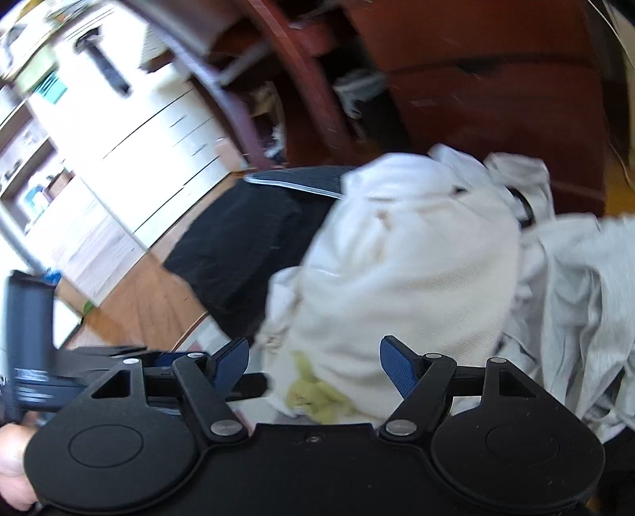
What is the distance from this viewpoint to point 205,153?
1463mm

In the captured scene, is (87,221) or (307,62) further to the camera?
(87,221)

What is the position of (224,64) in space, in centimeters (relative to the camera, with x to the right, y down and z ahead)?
(-22.7, -54.0, 58.3)

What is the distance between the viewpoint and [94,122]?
1.044 metres

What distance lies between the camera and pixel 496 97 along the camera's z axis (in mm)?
305

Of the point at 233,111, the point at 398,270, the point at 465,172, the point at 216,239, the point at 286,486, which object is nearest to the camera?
the point at 286,486

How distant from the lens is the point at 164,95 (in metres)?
1.213

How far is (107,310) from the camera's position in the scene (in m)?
1.179

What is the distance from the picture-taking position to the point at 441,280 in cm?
25.2

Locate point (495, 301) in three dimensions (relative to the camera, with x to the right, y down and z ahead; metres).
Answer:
(0.170, 0.024, 0.235)

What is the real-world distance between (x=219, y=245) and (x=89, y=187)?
50.10 inches

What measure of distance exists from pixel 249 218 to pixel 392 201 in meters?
0.235

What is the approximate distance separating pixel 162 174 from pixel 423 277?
1.529m

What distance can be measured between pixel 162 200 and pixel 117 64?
0.854 m

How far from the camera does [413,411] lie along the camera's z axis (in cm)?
6.1

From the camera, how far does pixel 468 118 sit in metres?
0.370

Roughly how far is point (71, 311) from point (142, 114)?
117.9 cm

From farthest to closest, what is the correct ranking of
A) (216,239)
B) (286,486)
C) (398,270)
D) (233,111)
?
(233,111) > (216,239) > (398,270) > (286,486)

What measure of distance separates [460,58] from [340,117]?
0.784 feet

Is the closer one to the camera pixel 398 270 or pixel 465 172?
pixel 398 270

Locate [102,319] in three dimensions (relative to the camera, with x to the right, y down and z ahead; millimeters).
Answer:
(-1005, 209, 1132)

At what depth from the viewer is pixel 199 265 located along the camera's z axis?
0.494m

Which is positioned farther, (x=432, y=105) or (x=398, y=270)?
(x=432, y=105)
